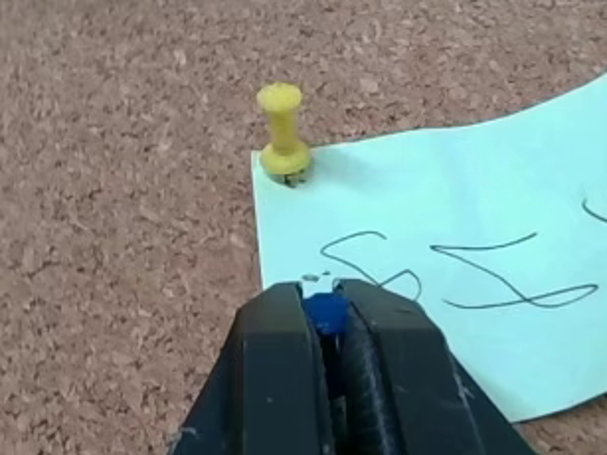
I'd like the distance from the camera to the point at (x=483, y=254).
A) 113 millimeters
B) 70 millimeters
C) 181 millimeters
A
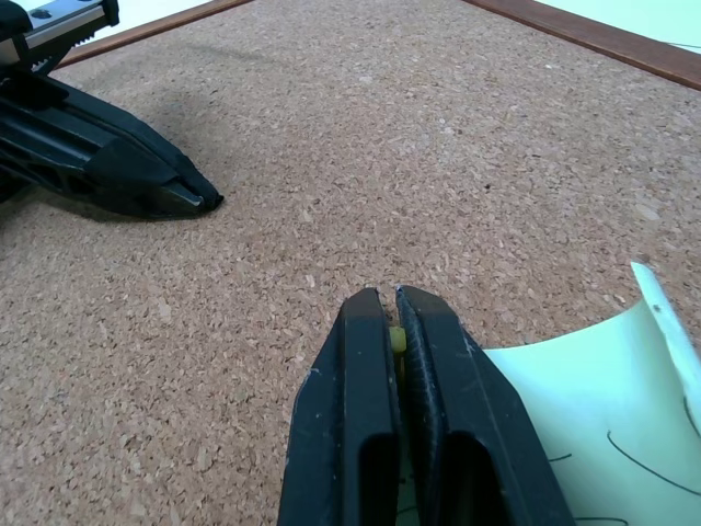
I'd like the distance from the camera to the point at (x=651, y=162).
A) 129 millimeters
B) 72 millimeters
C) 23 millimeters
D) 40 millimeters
A
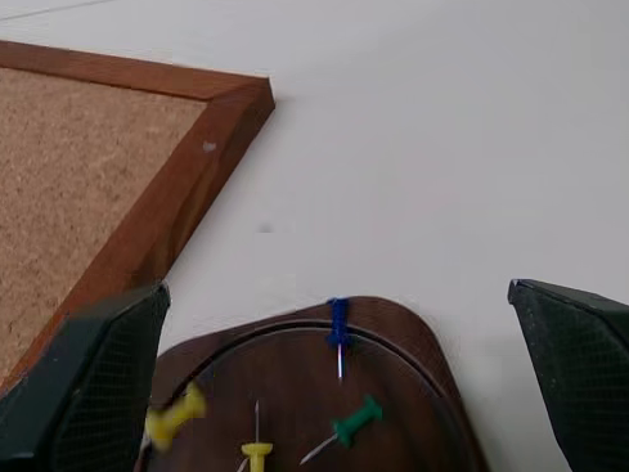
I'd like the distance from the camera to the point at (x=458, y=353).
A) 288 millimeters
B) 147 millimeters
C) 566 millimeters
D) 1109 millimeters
B
